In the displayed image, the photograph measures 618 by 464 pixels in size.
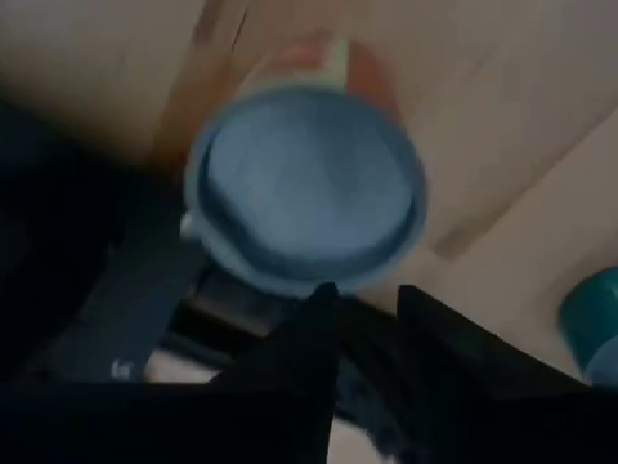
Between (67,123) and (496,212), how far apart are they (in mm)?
189

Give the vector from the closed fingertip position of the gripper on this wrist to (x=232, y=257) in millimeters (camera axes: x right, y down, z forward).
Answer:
(-41, -12, 23)

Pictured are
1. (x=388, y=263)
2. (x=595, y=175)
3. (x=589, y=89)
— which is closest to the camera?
(x=388, y=263)

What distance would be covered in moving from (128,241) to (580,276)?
217 mm

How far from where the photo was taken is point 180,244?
18.5cm

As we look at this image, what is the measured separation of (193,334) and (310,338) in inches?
6.99

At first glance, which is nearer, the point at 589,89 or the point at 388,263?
the point at 388,263

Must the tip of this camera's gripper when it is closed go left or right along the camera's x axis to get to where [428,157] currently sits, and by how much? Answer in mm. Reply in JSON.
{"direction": "right", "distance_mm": 32}

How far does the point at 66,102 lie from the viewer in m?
0.174

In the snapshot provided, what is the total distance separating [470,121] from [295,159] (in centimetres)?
8.2

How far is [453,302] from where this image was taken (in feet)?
0.729

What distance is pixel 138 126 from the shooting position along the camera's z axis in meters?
0.177

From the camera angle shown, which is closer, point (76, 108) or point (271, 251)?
point (271, 251)

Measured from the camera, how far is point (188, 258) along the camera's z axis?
0.621ft

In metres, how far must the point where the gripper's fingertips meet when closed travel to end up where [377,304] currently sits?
0.121

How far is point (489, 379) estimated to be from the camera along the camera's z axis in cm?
5.9

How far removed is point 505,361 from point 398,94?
0.119 metres

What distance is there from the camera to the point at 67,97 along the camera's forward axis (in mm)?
172

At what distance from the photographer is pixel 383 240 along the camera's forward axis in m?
0.128

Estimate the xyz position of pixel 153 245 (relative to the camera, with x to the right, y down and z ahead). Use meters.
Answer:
(-0.066, 0.006, 0.183)

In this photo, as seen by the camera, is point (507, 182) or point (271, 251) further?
point (507, 182)

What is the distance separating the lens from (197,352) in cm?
24.6

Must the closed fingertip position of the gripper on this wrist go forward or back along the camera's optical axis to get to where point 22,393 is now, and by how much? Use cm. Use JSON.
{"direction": "back", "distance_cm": 7.2}

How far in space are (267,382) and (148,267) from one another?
0.143 m

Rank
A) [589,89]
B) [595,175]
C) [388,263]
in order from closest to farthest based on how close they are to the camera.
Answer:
[388,263] → [589,89] → [595,175]

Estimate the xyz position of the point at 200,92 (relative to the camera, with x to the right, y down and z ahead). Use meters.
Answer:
(-0.042, -0.054, 0.166)

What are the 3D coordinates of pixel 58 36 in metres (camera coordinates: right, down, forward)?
(-0.092, -0.072, 0.159)
